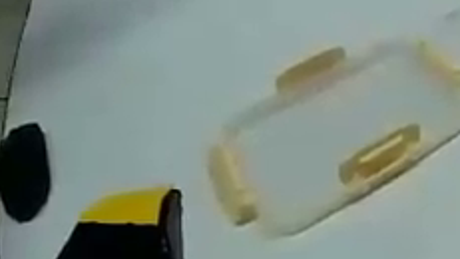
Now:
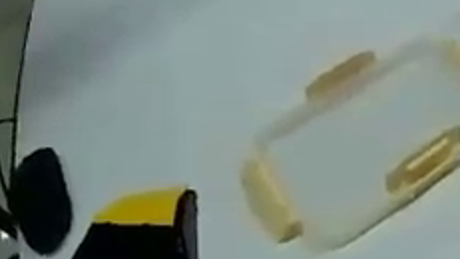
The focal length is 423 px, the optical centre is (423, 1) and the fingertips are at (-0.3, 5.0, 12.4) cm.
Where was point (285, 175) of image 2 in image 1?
[249, 162]
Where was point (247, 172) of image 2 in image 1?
[213, 158]
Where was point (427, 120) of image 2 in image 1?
[388, 118]
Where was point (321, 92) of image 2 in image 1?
[291, 85]
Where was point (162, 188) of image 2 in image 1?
[146, 187]
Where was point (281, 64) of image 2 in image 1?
[258, 59]
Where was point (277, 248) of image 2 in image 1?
[233, 231]
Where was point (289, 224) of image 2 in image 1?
[242, 207]
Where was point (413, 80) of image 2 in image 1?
[382, 79]
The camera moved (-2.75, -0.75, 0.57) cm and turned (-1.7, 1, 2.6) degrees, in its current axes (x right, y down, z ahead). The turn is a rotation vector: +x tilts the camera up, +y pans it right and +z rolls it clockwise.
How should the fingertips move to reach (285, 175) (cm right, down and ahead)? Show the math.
Match in image 1: (249, 162)
Lens distortion: too large to triangulate
Depth by eye ≈ 26.3 cm
Right of the camera ≈ -9.5 cm
Down from the camera ≈ 12.0 cm
From the fingertips = (right, down, depth) − fingertips = (-9.5, 12.0, 26.3) − (-0.3, 5.0, 12.4) = (-9.2, 7.0, 13.9) cm
Is that point where the fingertips would close? no
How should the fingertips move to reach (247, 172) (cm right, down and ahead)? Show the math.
Match in image 1: (213, 158)
Lens distortion: too large to triangulate
Depth by eye ≈ 26.4 cm
Right of the camera ≈ -12.4 cm
Down from the camera ≈ 12.1 cm
From the fingertips = (right, down, depth) − fingertips = (-12.4, 12.1, 26.4) − (-0.3, 5.0, 12.4) = (-12.1, 7.1, 14.0) cm
Is that point where the fingertips would close? no
